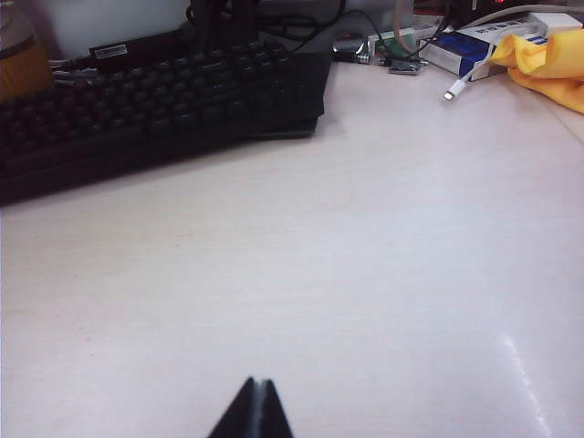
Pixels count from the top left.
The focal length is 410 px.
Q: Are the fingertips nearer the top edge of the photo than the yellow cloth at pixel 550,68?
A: no
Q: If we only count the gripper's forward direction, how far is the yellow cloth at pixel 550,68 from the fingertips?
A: 356 mm
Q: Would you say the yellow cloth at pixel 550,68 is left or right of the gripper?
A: right
